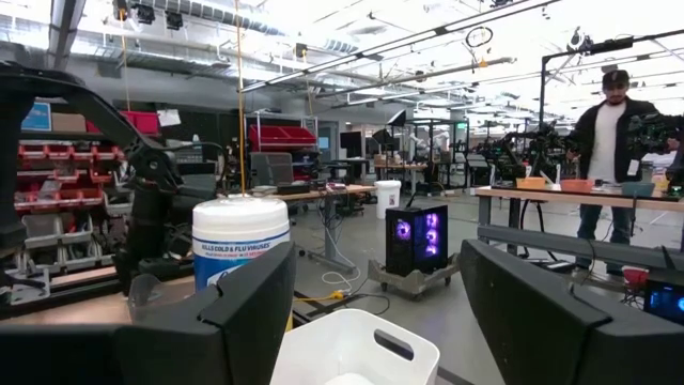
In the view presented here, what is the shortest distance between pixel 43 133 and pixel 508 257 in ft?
8.544

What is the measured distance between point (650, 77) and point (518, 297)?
17.864 ft

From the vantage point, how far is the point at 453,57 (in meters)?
5.131

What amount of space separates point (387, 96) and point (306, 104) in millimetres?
1266

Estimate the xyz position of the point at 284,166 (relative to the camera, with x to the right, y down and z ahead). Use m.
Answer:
(-0.534, -0.253, 3.180)

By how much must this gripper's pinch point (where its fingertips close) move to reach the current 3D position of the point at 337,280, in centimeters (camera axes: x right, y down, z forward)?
(-5.5, 64.6, 254.0)

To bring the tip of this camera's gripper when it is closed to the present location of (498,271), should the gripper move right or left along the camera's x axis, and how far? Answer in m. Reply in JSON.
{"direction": "right", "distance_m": 0.027}

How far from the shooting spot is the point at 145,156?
0.576m

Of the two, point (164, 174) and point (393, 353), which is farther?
point (164, 174)

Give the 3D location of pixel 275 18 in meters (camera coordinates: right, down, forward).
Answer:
(-0.775, -1.999, 3.928)

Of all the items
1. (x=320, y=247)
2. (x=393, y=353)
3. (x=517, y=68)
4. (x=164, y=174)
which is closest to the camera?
(x=393, y=353)

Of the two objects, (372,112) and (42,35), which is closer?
(42,35)

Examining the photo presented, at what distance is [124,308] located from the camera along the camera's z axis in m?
0.646

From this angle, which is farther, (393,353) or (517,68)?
(517,68)

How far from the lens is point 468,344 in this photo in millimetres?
1759

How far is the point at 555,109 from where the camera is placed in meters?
4.039

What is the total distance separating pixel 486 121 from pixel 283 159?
3.461 metres

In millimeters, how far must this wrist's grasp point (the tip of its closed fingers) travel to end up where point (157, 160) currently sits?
579

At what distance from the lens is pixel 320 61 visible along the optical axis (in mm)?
5136

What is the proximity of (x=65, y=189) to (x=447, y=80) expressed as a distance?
4873 mm

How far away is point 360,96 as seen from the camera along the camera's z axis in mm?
5368

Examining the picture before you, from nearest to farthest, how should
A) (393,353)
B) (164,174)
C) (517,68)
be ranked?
1. (393,353)
2. (164,174)
3. (517,68)

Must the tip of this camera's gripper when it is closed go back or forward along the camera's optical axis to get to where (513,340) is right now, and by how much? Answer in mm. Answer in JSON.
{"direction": "back", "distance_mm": 31}

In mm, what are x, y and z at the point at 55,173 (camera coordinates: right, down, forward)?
(-1758, -122, 2087)

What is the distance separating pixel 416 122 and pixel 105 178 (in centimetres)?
399.5

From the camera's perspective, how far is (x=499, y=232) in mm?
2043

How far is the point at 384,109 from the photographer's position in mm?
5517
